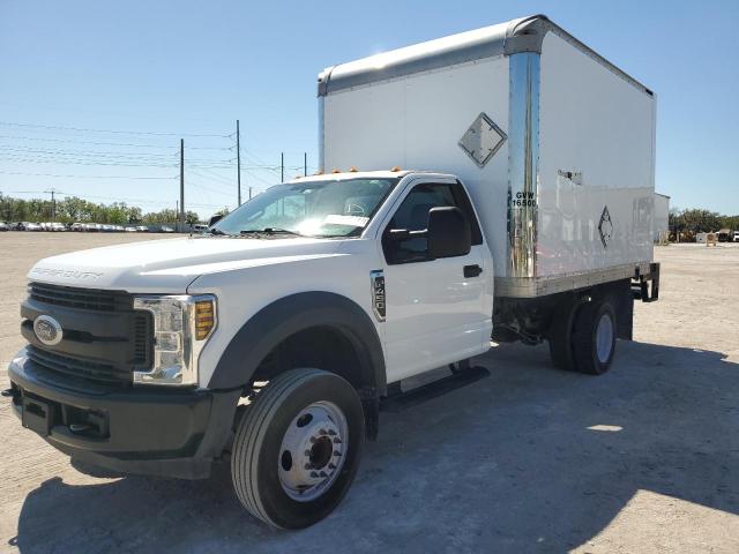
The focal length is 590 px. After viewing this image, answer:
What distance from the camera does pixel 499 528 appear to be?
3219mm

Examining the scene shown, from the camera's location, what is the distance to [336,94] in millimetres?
6289

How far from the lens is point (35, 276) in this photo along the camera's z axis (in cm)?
337

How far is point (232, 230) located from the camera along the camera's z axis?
4480mm

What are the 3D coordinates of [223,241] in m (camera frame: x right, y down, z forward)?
(-0.94, -0.23, 3.79)

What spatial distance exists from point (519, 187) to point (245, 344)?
297 centimetres

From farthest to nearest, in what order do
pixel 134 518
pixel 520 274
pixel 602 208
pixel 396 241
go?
pixel 602 208
pixel 520 274
pixel 396 241
pixel 134 518

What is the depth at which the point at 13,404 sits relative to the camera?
3412mm

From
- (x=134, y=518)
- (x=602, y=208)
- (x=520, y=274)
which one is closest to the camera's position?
(x=134, y=518)

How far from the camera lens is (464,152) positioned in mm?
5215

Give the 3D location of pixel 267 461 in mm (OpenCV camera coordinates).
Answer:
(-520, 937, 2986)

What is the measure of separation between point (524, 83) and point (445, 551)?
12.1 ft

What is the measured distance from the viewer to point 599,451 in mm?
4383

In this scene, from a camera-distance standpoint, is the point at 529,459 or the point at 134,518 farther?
the point at 529,459

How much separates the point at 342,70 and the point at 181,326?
14.0 feet

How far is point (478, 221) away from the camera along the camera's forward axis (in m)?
4.97

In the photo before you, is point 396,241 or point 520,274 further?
point 520,274

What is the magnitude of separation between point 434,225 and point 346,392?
4.04 feet

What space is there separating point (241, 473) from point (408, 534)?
95 cm

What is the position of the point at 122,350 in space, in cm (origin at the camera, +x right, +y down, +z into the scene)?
(-118, 35, 282)

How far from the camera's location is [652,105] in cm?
787

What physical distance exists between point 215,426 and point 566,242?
4.00 m

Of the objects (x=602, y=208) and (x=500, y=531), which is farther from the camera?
(x=602, y=208)
